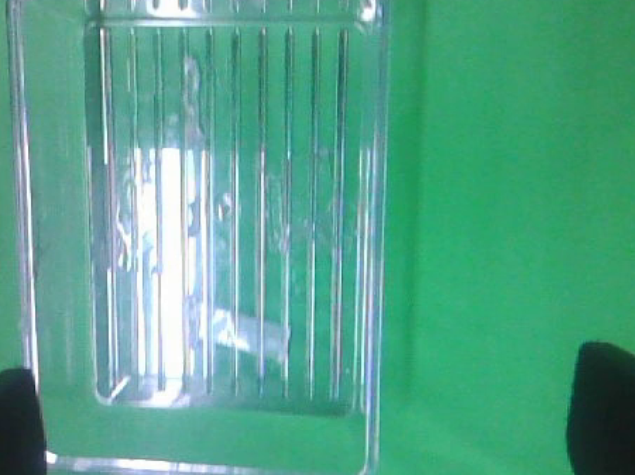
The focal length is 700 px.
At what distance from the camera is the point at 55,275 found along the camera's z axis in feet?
1.025

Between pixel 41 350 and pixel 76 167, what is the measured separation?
8.7 cm

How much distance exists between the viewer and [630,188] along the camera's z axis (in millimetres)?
285

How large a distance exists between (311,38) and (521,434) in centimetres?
18.9

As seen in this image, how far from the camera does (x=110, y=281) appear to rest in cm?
31.0

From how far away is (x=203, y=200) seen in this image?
0.300 metres

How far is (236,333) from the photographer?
0.311 m

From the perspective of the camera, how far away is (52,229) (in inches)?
12.13

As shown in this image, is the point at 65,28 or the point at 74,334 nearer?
the point at 65,28

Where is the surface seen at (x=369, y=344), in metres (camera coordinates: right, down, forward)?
(0.022, 0.046, 0.307)

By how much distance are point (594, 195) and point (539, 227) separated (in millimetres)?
24

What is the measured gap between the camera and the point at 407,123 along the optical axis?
287mm

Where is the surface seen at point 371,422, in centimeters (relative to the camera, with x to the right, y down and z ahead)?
(2.4, 8.1, 31.3)

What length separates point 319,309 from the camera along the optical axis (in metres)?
0.305

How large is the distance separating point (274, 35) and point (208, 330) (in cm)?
13.0

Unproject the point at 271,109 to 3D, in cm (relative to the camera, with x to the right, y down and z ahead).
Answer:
(-1.9, -5.3, 29.1)

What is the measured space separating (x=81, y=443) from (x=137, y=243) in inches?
3.99

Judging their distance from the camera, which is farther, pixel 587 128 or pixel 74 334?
pixel 74 334

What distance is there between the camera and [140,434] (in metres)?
0.325

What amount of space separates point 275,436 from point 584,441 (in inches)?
8.73
